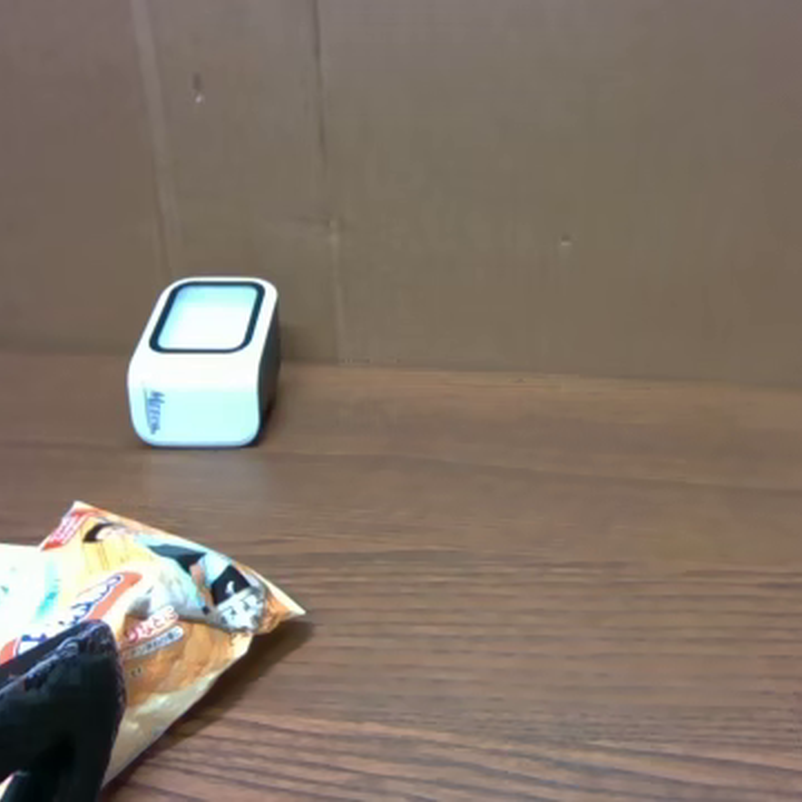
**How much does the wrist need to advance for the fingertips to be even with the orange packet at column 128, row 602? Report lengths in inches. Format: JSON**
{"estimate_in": 5.7}

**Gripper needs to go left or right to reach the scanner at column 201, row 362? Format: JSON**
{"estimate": "left"}

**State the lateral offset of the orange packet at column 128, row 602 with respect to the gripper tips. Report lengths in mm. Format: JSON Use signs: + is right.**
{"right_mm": -130}

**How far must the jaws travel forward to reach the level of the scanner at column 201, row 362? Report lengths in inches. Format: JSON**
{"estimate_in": 15.2}

